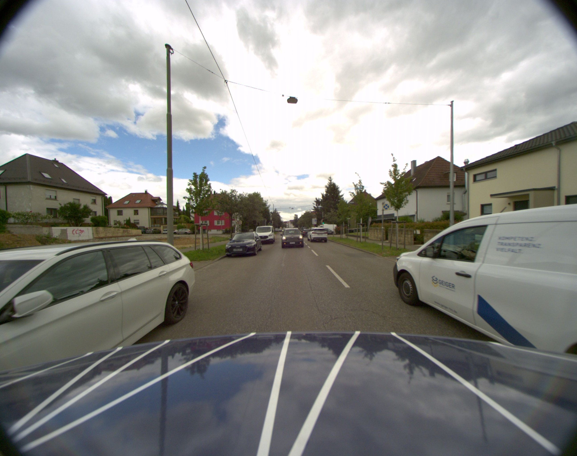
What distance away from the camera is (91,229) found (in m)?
33.7

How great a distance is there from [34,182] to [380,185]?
44.9 metres

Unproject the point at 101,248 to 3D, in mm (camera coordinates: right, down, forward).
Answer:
(-18137, 1725, 19523)

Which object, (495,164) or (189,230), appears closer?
(495,164)

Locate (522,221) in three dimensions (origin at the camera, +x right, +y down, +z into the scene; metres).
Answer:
(17.67, -0.66, 15.37)

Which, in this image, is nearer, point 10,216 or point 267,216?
point 10,216

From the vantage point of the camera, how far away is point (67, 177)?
34834mm

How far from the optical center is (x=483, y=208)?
59.8 ft

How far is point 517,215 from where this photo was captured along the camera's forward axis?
15623 mm

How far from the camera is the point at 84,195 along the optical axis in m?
36.0

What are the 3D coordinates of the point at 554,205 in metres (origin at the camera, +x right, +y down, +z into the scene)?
(17.67, -1.64, 13.54)

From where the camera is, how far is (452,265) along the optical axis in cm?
297

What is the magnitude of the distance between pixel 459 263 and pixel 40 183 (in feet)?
155

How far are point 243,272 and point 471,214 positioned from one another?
2227cm

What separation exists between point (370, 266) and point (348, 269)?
1.33 metres

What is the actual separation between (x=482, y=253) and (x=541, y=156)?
64.9 ft

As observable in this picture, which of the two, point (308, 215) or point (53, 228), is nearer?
point (53, 228)

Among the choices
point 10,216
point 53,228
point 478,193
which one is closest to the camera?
point 478,193

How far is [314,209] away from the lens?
6888 cm

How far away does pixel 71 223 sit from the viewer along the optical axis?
3166 cm

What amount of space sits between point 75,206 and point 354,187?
4139 cm

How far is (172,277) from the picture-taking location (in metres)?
3.58

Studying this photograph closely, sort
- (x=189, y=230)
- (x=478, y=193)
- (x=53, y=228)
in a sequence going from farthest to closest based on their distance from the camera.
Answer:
(x=189, y=230), (x=53, y=228), (x=478, y=193)
